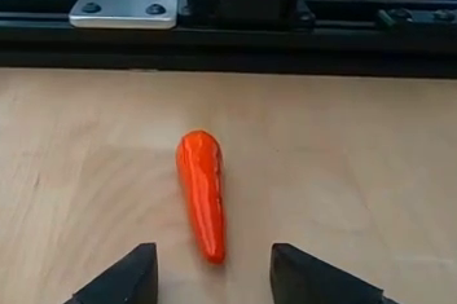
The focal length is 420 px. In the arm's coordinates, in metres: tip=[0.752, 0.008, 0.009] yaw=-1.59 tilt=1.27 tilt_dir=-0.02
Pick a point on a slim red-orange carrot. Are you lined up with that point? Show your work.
Slim red-orange carrot: pixel (202, 195)
Where the gripper would land if lowered vertically: (214, 293)
Gap right in the image: about -0.003 m
Gap up in the image: about 0.024 m
Image right, in the arm's axes = (cos(yaw), sin(yaw)) = (cos(-1.59), sin(-1.59)) = (-0.019, -1.000)
Image up, in the arm's axes = (-sin(yaw), cos(yaw)) = (1.000, -0.019)
Move = gap right * image right + gap up * image up = -0.003 * (-0.019, -1.000) + 0.024 * (1.000, -0.019) = (0.024, 0.003) m
Target = tip + move = (0.752, 0.008) + (0.024, 0.003) = (0.776, 0.011) m
Distance to move = sqrt(0.024^2 + 0.003^2) = 0.024 m
Lined up (within 0.02 m)? 0.024 >= 0.02, so no
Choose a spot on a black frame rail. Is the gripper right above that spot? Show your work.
Black frame rail: pixel (148, 48)
Where the gripper would land if lowered vertically: (214, 293)
Gap right in the image: about -0.025 m
Gap up in the image: about 0.124 m
Image right, in the arm's axes = (cos(yaw), sin(yaw)) = (cos(-1.59), sin(-1.59)) = (-0.019, -1.000)
Image up, in the arm's axes = (-sin(yaw), cos(yaw)) = (1.000, -0.019)
Move = gap right * image right + gap up * image up = -0.025 * (-0.019, -1.000) + 0.124 * (1.000, -0.019) = (0.124, 0.023) m
Target = tip + move = (0.752, 0.008) + (0.124, 0.023) = (0.876, 0.031) m
Distance to move = sqrt(0.124^2 + 0.023^2) = 0.126 m
Lined up (within 0.02 m)? 0.126 >= 0.02, so no
